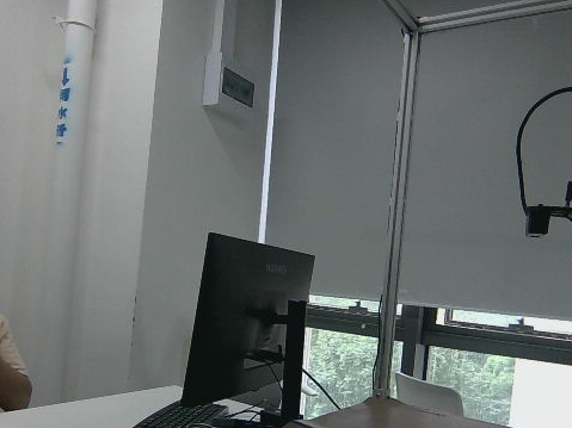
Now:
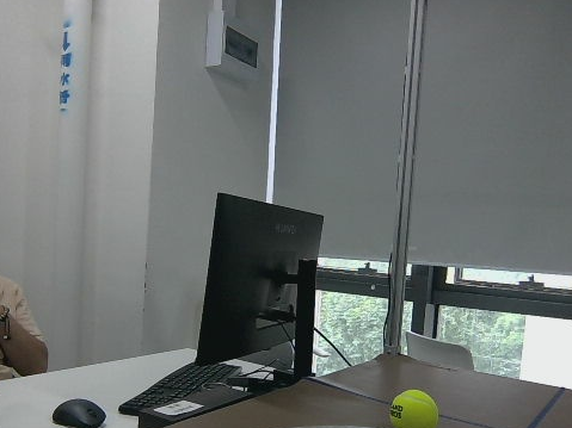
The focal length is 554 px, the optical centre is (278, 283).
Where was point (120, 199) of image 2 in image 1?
[112, 233]
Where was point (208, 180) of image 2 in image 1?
[201, 217]
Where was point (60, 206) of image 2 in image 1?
[51, 238]
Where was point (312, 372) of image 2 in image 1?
[300, 414]
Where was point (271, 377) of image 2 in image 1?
[258, 418]
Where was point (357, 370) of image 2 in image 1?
[346, 414]
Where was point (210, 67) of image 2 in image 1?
[207, 106]
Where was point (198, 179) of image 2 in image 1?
[192, 215]
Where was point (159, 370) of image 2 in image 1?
[143, 408]
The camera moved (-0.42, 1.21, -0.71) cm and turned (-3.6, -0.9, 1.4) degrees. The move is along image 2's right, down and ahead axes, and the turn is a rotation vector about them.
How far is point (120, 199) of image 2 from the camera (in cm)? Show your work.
Same point in image 1: (112, 233)
Lens distortion: small
With the camera's turn undone = (112, 233) rotated by (3.6, 0.9, -1.4) degrees = (119, 202)
Parallax in y = 202 - 199 = 3 px, too small to triangulate
Estimated depth ≈ 239.0 cm
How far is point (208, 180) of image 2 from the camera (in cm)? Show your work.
Same point in image 1: (201, 217)
Lens distortion: small
With the camera's turn undone = (201, 217) rotated by (3.6, 0.9, -1.4) degrees = (207, 183)
Parallax in y = 183 - 180 = 3 px, too small to triangulate
Estimated depth ≈ 260.7 cm
